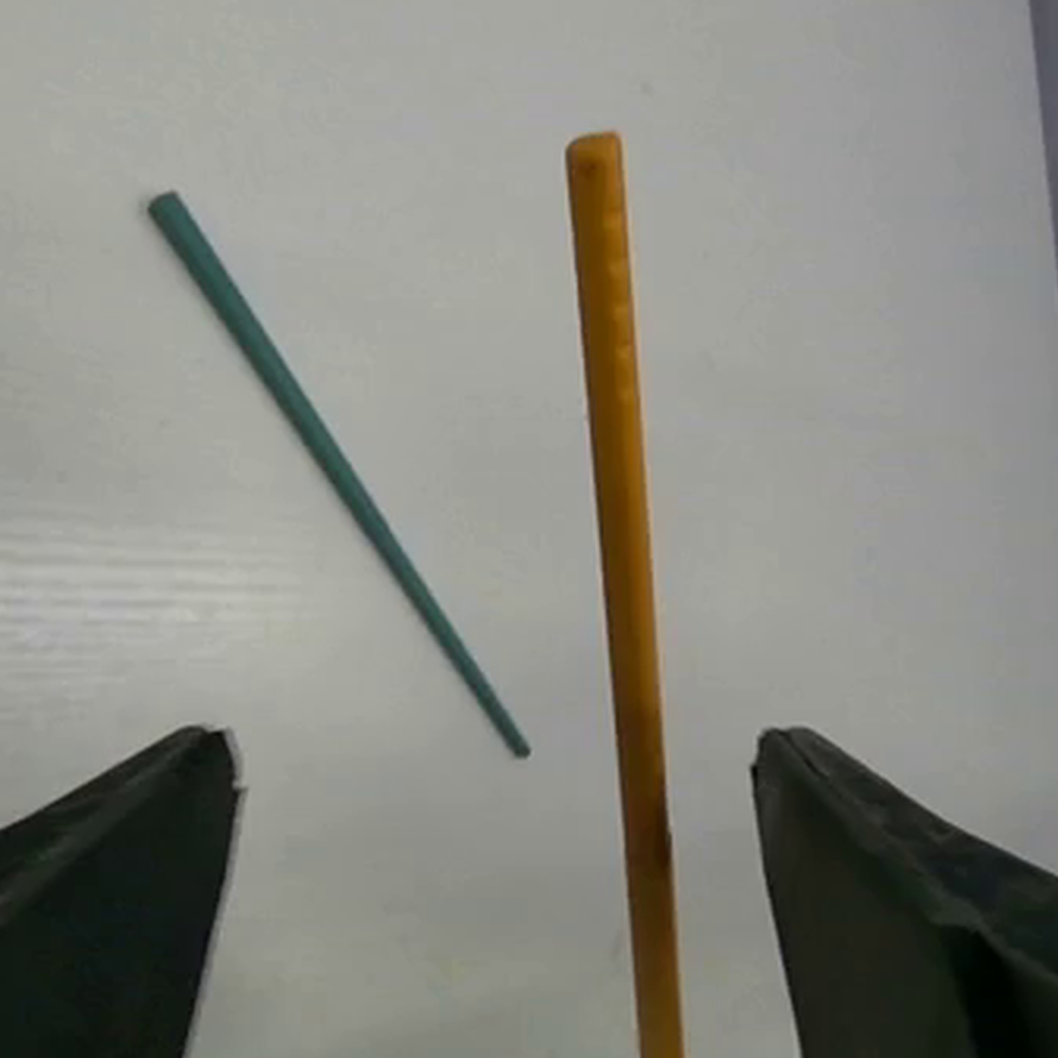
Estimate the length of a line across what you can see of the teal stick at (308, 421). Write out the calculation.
Real size: about 18.4 cm
Opposite edges: (160, 199), (527, 750)
Size in pixels = sqrt((527 - 160)^2 + (750 - 199)^2) = 662 px
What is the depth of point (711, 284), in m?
0.485
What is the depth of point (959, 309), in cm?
67.2
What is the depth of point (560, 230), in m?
0.419
